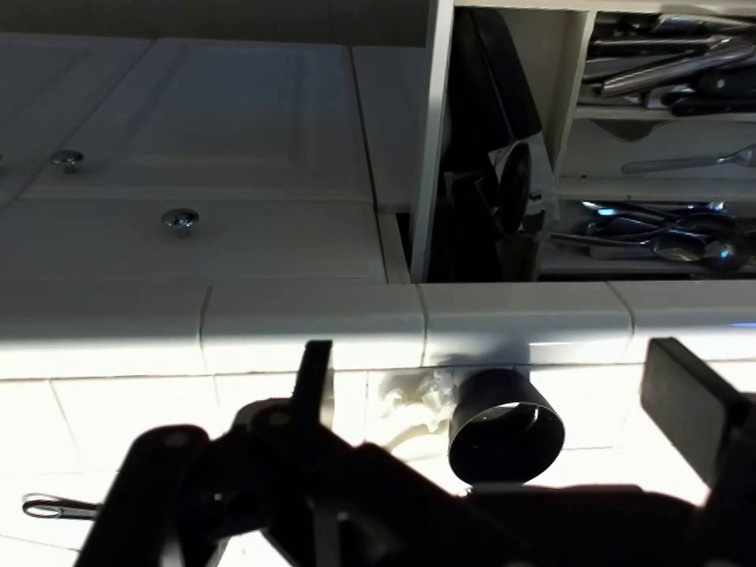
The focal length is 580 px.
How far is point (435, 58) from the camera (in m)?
0.43
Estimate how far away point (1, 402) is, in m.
0.41
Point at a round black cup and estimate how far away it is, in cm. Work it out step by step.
Position in the image: (506, 428)
Edges: (450, 426), (563, 426)
Apparent size = 563 - 450 = 113 px
True size ≈ 8.4 cm
Depth = focal length × true size / apparent size = 580 × 8.4 / 113 = 43.1 cm
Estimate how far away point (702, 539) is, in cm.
7.5
